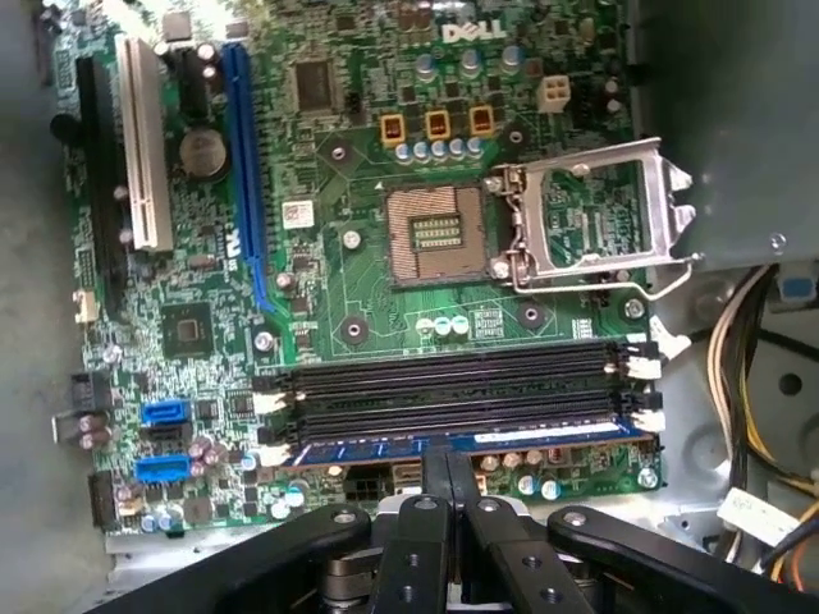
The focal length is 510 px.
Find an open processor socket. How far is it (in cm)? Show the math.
Pixel: (439, 233)
Edges: (432, 189), (441, 283)
Apparent size = √((441 - 432)² + (283 - 189)²) = 94 px
Actual size ≈ 4.0 cm
Depth = focal length · actual size / apparent size = 510 · 4.0 / 94 = 21.7 cm
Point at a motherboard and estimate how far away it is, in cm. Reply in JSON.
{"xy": [347, 296], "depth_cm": 21.5}
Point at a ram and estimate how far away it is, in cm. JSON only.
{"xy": [384, 450], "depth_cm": 19.7}
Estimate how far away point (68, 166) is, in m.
0.217
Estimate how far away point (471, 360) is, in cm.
20.9
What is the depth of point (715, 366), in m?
0.213
